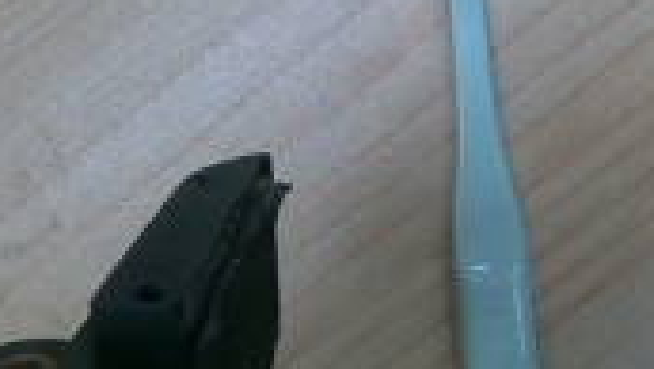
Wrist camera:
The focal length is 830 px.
Tell me the distance between the point at (389, 283) and the toothbrush at (480, 226). Give it in centimeters. Round it.
=> 2
depth of the toothbrush at (480, 226)
Give it in centimeters. Round it.
=> 14
In this picture, how far from the camera is the point at (347, 108) in centimeters? Round it.
=> 14
What's the range from the camera to the point at (568, 287) in centimeters? Round it.
=> 14
Depth reading at the point at (1, 51) in centimeters? Round it.
=> 15
Checking: how far is the point at (389, 283) from my camera right now in centimeters? Round it.
=> 15
